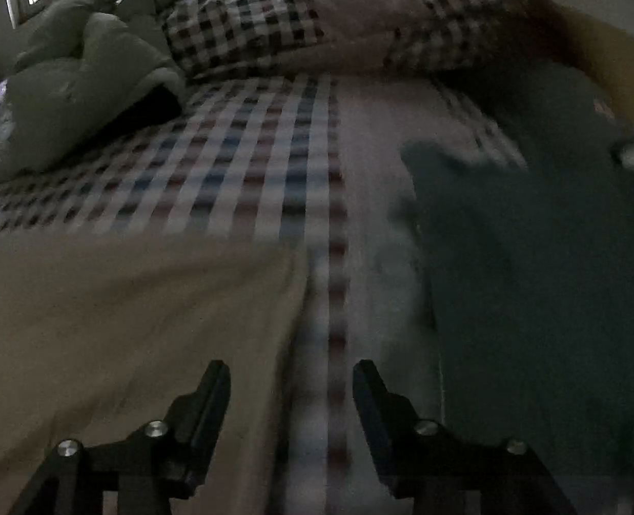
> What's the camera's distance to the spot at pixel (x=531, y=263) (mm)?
188 mm
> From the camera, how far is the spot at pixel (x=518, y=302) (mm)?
170 mm
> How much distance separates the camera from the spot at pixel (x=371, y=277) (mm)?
286 mm
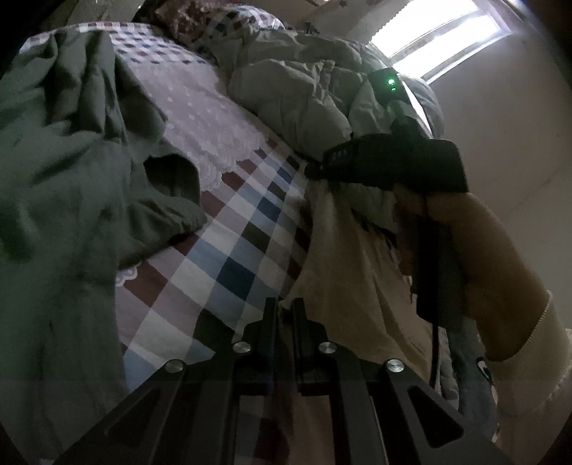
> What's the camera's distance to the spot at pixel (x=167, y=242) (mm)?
126 mm
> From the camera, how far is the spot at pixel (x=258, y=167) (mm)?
259 mm
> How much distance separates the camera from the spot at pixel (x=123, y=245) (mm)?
89 mm
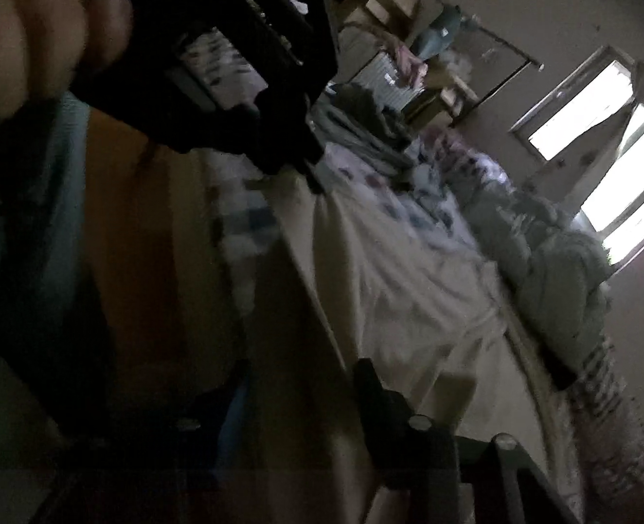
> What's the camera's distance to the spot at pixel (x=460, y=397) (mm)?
187 mm
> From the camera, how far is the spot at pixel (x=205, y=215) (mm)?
265 mm
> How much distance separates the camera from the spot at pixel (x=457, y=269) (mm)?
329 mm
